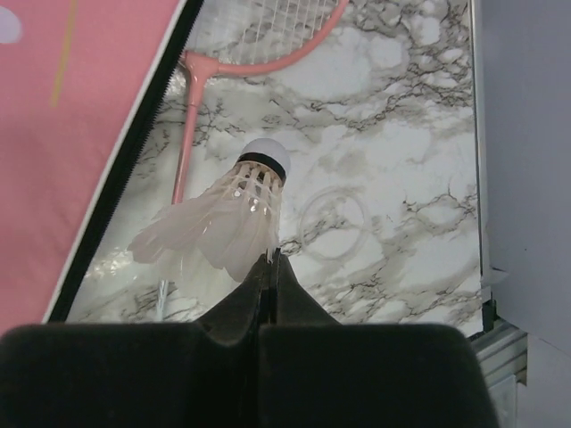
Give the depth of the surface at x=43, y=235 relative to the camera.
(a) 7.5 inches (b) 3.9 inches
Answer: a
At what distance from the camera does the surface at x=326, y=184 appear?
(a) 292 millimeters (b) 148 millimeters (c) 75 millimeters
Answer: a
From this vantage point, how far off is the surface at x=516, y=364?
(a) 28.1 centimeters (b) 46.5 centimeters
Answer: b
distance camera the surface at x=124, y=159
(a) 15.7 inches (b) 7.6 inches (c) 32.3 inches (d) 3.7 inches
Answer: b
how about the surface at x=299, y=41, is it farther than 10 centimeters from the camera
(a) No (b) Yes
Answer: b
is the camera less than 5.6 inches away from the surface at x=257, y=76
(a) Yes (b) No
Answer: b
